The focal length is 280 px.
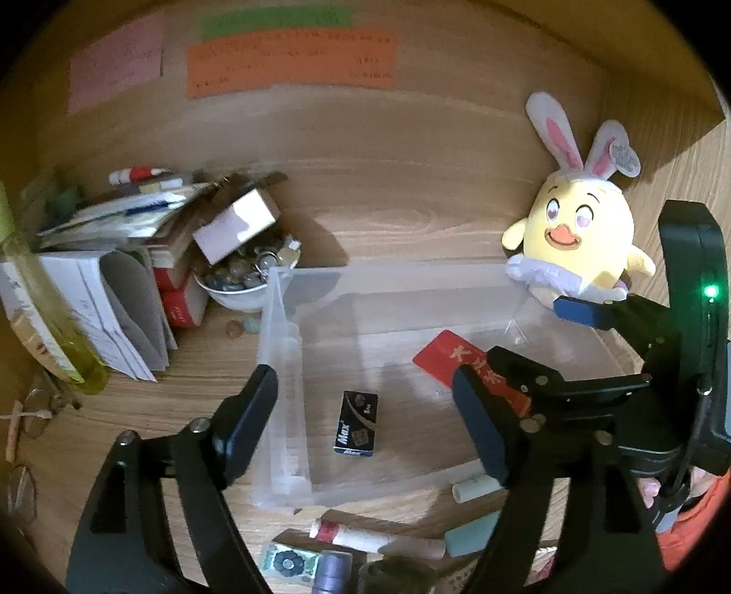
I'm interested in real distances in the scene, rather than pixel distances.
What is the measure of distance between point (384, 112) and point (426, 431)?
0.965ft

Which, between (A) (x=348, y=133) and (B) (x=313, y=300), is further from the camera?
(A) (x=348, y=133)

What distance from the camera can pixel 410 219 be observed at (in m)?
0.329

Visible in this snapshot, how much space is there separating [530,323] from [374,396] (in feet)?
0.633

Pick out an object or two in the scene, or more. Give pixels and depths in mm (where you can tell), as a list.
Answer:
- glue stick [360, 537]: 121 mm
- white box [235, 224]: 215 mm
- clear plastic bin [278, 329]
- red tea packet [450, 354]: 240 mm

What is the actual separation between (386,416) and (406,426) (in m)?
0.017

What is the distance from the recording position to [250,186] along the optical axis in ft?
0.703

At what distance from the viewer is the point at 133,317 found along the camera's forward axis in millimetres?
163

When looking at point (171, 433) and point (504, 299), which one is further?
point (504, 299)

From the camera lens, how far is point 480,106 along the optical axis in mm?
245

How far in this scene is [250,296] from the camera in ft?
0.745

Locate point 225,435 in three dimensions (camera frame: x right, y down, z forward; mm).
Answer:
(-40, 40, 65)

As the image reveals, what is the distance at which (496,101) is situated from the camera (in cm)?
24.0

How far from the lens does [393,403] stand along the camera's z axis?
0.689ft

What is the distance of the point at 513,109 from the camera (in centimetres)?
24.7

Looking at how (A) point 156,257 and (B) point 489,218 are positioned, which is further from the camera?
(B) point 489,218

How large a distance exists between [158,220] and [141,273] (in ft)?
0.177

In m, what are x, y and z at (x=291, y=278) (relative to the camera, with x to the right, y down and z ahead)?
(-0.056, -0.013, 0.207)
